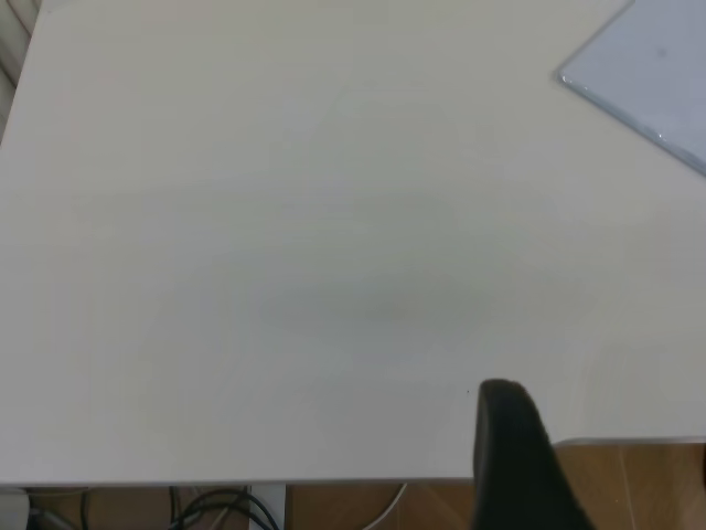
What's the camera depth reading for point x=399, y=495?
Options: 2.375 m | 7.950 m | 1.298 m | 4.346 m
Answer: 1.298 m
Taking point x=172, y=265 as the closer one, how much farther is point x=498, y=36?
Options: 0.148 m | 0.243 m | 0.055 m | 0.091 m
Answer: 0.091 m
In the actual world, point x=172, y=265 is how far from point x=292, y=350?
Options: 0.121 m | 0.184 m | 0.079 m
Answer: 0.121 m
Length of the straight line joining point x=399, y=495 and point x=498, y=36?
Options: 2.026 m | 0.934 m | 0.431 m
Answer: 0.934 m
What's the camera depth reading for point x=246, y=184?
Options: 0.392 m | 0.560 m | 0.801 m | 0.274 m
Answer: 0.560 m
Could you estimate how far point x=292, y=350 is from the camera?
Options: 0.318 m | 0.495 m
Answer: 0.495 m
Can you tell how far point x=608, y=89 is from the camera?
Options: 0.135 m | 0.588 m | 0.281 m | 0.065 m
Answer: 0.588 m
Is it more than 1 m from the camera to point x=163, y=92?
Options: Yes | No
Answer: No
